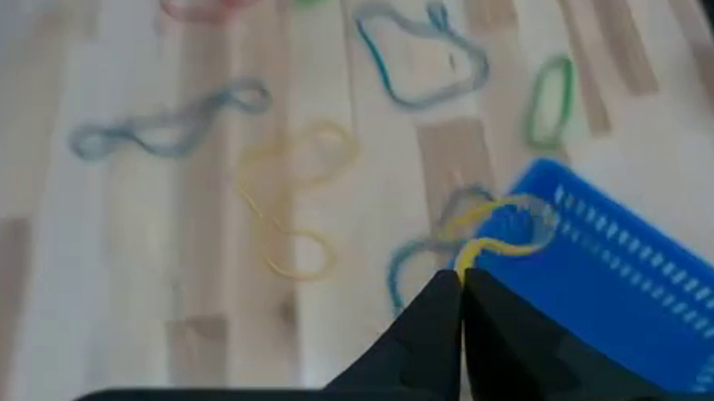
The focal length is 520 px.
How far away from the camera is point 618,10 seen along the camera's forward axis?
379 mm

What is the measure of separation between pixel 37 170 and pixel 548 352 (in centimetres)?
41.2

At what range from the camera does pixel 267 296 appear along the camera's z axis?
33.0 centimetres

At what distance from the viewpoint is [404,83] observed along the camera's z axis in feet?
1.241

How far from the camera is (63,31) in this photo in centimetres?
44.2

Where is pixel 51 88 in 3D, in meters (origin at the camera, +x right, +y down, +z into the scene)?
(-0.229, -0.085, 0.420)

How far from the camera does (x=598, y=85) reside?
0.355 meters

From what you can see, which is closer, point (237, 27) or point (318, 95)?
point (318, 95)

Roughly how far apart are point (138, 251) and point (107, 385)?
83 mm

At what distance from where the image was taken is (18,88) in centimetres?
42.4

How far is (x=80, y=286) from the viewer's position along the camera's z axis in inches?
13.80

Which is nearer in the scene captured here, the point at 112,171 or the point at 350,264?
the point at 350,264

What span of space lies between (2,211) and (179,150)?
0.407 feet

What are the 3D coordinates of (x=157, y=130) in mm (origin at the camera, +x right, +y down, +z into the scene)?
(-142, -51, 391)

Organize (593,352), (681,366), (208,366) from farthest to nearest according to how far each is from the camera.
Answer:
(208,366) > (681,366) > (593,352)

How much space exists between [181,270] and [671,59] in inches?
14.69

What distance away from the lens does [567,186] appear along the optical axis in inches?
10.83
